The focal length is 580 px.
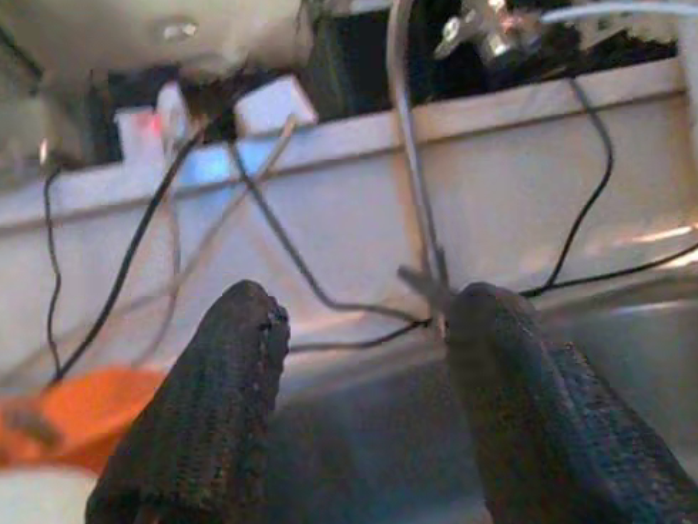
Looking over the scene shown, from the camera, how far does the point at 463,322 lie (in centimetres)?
9.3

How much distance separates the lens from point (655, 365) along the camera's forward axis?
54.6 cm

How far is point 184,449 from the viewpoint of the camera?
0.063 meters

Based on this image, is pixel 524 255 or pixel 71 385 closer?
pixel 71 385

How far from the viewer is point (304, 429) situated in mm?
480

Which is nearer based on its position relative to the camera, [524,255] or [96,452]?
[96,452]

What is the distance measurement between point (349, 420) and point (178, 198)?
0.871 feet

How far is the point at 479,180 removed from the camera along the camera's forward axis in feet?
2.100

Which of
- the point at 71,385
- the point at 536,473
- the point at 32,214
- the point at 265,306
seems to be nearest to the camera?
the point at 536,473

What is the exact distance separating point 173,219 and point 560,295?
0.409 meters

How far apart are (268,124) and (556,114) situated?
0.319m

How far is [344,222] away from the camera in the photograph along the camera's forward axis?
23.50 inches

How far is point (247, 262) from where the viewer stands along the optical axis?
573 millimetres

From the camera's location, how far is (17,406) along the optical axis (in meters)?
0.413

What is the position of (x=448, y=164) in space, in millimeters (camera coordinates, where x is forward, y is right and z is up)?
(630, 106, 105)

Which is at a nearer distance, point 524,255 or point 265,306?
point 265,306

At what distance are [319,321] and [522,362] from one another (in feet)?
1.711

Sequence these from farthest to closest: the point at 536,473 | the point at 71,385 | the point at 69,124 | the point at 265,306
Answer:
the point at 69,124
the point at 71,385
the point at 265,306
the point at 536,473

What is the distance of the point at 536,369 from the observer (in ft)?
0.239

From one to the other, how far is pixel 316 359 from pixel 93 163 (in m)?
0.309

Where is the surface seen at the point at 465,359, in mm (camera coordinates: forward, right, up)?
(90, 18, -15)

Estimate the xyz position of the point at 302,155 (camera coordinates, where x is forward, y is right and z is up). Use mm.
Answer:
(567, -46, 104)
